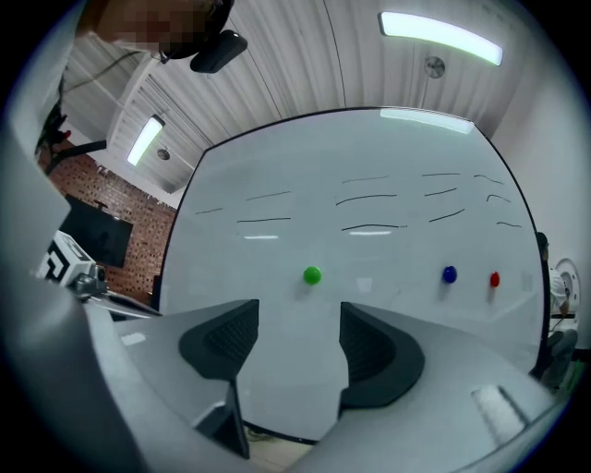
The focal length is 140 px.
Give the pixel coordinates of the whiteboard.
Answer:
[276,248]

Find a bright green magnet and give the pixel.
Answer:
[312, 275]

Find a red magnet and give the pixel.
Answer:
(493, 279)

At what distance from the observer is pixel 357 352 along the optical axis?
0.204ft

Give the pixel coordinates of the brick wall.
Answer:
(147, 241)

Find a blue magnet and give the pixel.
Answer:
(449, 275)

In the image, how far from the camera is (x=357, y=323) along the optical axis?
65 mm
